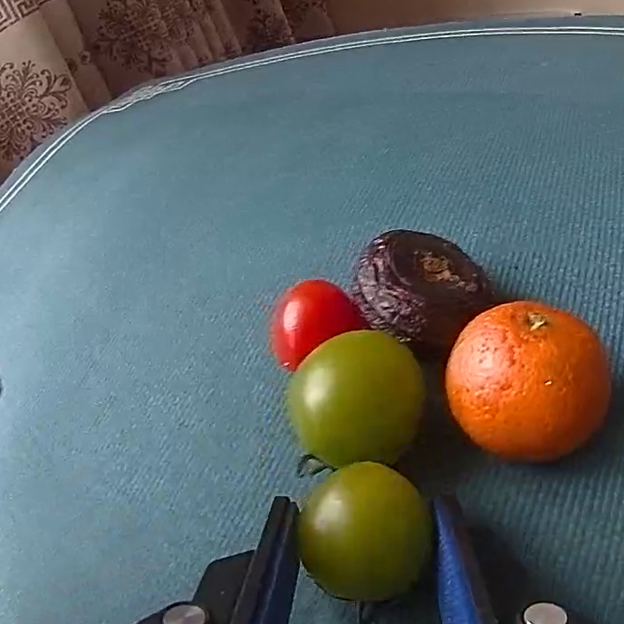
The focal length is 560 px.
Compared with the orange fruit near column 528, row 371, is the dark wrinkled fruit near column 417, row 285 on the right or the left in the picture?

left

State whether the orange fruit near column 528, row 371 lies to the right or left of the red tomato near column 316, row 310 as seen in the image.

right

If the gripper fingers can only open to 0.5 in, is the green tomato near column 367, row 531 too wide to fit between them? Answer yes or no.

yes

Going by the photo, to move the orange fruit near column 528, row 371 to where the green tomato near column 367, row 531 is, would you go right or left?

left

Is the orange fruit near column 528, row 371 less than 1 in wide from edge to edge? Answer yes or no.

no

Image-space vertical direction needed to move the red tomato near column 316, row 310 onto the green tomato near column 367, row 531: up or down?

down

The dark wrinkled fruit near column 417, row 285 stays where it is. Does the green tomato near column 367, row 531 need to move up or down in the image to get there?

up

On the screen, to get to the orange fruit near column 528, row 371, which vertical direction does the green tomato near column 367, row 531 need to take?

up

